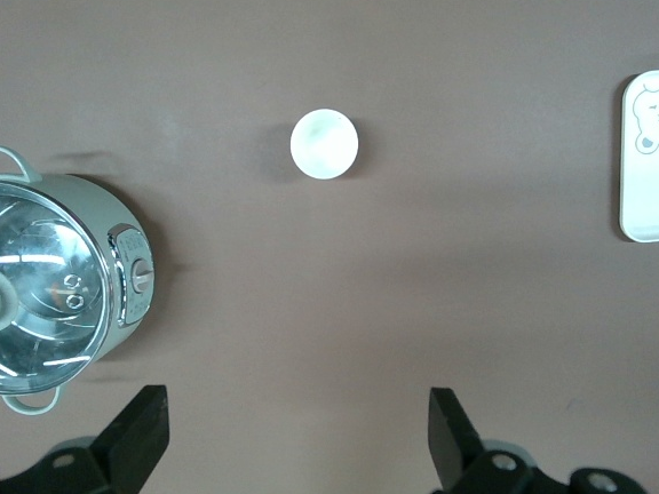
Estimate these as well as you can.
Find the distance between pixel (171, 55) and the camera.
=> 559 millimeters.
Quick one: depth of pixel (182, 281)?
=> 612 millimeters.
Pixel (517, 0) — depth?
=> 551 millimeters.
